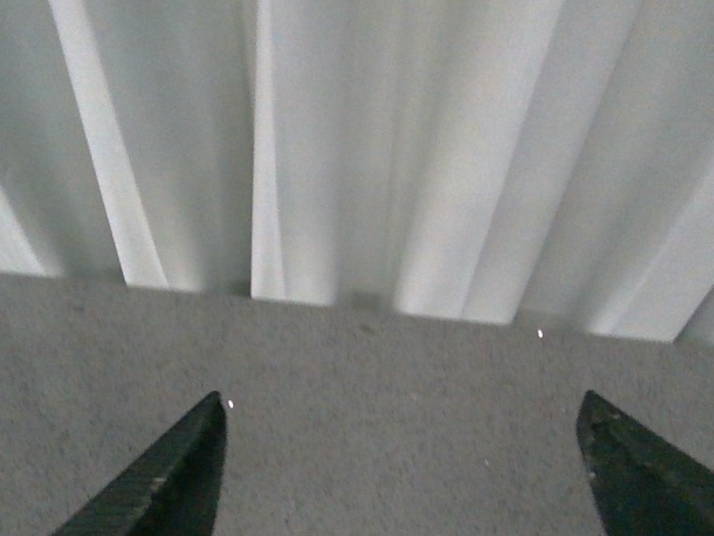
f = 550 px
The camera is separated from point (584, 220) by 19.0 in.
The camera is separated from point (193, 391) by 17.9 in.
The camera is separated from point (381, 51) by 15.8 in.
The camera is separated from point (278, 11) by 13.8 in.
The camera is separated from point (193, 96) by 17.2 in.
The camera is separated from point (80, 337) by 19.3 in.
